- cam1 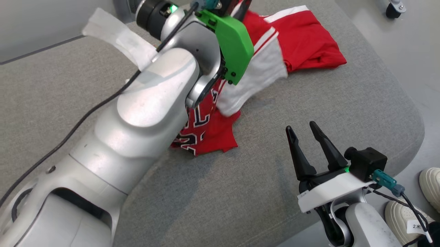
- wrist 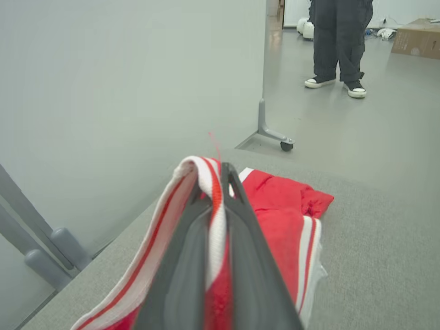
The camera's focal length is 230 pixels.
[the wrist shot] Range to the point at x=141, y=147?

698 millimetres

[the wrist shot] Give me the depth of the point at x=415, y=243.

360 millimetres

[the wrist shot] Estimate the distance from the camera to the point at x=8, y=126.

404 millimetres

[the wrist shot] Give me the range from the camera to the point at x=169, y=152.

808 millimetres

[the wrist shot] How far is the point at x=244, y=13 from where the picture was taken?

848 millimetres

